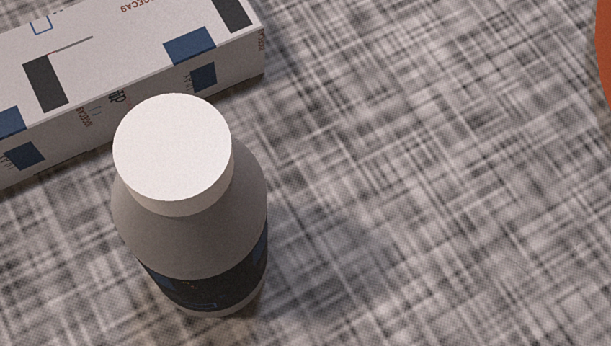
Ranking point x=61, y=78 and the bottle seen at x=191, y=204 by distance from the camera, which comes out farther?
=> Point x=61, y=78.
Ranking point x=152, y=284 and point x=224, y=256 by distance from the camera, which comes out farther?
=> Point x=152, y=284.
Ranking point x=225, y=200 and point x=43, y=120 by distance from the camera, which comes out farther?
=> Point x=43, y=120.
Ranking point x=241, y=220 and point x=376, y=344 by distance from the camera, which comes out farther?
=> Point x=376, y=344.
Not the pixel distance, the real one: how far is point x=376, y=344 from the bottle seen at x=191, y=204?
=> About 13.7cm.
